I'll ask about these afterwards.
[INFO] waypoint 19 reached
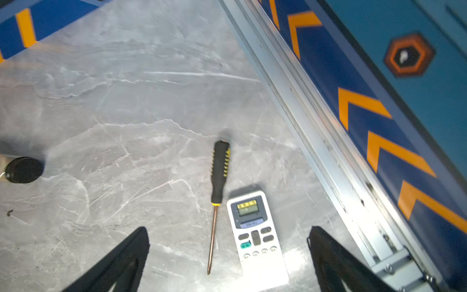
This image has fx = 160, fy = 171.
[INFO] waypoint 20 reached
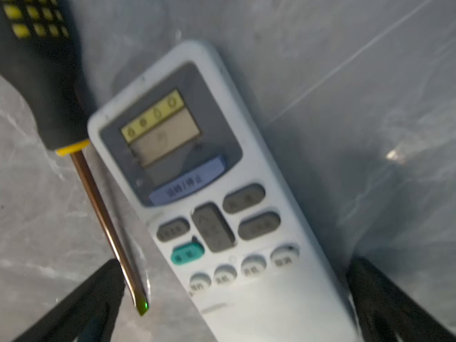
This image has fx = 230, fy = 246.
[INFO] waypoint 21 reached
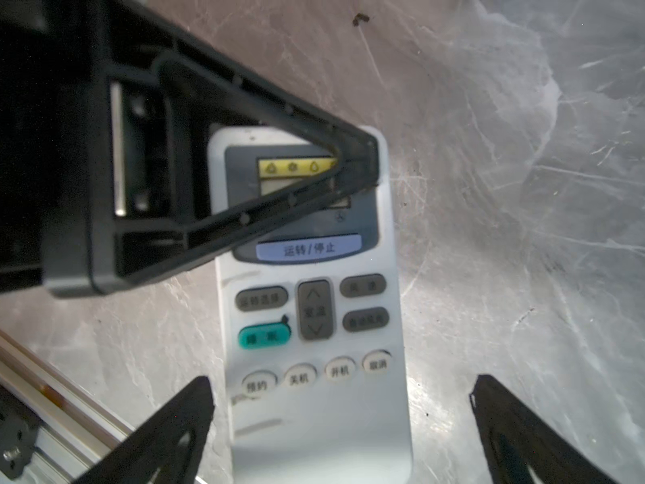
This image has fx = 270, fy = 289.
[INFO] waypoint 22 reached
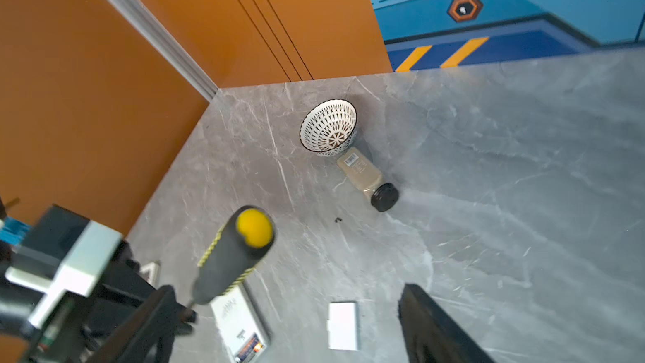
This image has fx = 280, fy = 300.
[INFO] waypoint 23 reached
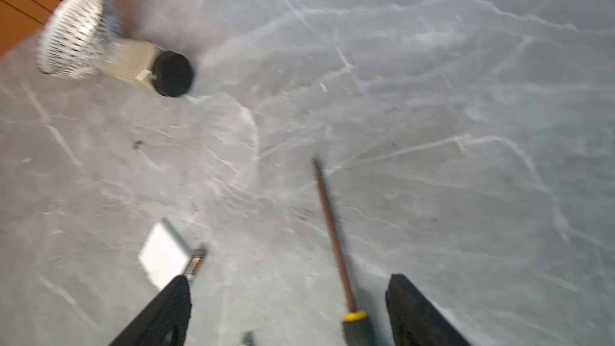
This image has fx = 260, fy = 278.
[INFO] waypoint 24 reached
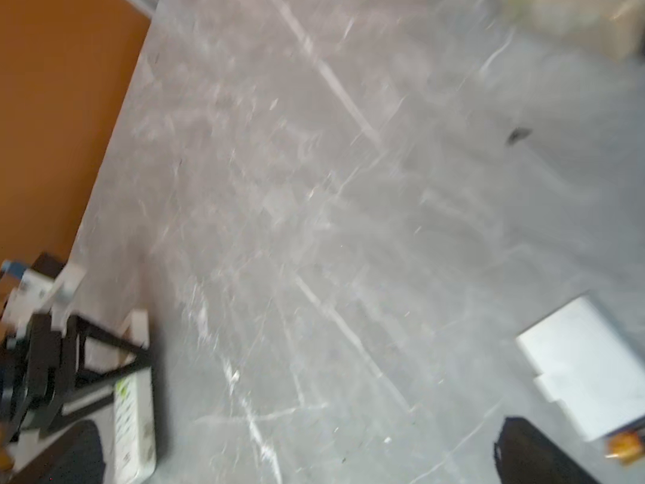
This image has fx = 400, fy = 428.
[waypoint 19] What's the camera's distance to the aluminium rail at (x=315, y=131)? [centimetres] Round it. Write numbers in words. Twenty-eight centimetres.
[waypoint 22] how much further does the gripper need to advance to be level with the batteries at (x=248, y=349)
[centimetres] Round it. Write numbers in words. Seventeen centimetres.
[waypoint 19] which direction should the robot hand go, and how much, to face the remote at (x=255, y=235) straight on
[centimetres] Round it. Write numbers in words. Four centimetres right, fourteen centimetres down.
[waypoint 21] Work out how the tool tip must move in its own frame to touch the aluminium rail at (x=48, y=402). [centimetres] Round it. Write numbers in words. Thirty-two centimetres left, twenty centimetres down, thirteen centimetres forward.
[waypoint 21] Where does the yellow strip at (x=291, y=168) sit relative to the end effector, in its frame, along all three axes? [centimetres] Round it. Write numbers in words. Two centimetres left, seven centimetres up, three centimetres forward.
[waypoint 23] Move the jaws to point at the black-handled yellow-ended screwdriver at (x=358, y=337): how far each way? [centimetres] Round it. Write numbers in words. Four centimetres right, eight centimetres down.
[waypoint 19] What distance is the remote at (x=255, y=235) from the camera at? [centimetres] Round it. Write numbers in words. Twenty-four centimetres.
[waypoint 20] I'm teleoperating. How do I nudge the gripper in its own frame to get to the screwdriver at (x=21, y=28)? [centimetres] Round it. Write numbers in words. Seven centimetres left, eight centimetres up, three centimetres forward.
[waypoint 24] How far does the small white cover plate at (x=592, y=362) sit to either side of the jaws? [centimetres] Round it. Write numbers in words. Fourteen centimetres right.
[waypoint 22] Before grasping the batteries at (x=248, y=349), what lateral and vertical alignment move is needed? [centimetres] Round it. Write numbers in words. Five centimetres left, thirty-five centimetres down.
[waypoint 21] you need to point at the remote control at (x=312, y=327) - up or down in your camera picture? Up.
